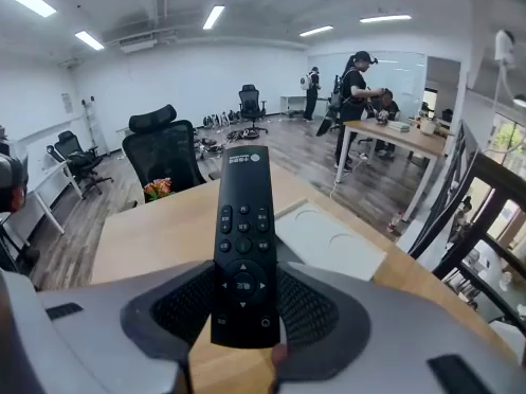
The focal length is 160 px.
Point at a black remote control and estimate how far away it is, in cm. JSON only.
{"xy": [245, 318], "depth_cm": 8.5}
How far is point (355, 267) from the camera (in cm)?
25.3
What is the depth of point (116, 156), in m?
3.820
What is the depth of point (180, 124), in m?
1.084
